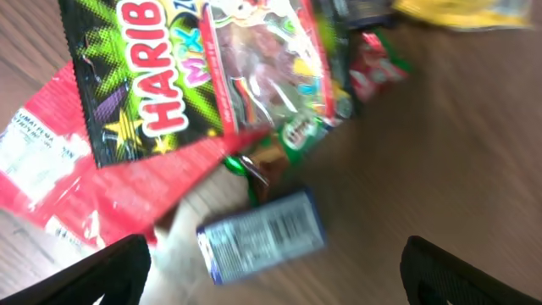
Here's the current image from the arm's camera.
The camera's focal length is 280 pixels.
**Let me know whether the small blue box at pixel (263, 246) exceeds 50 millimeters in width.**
No.

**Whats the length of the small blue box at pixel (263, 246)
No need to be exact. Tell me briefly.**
About 76 millimeters.

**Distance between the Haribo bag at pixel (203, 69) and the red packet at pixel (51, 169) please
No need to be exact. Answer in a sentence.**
My estimate is 92 millimeters.

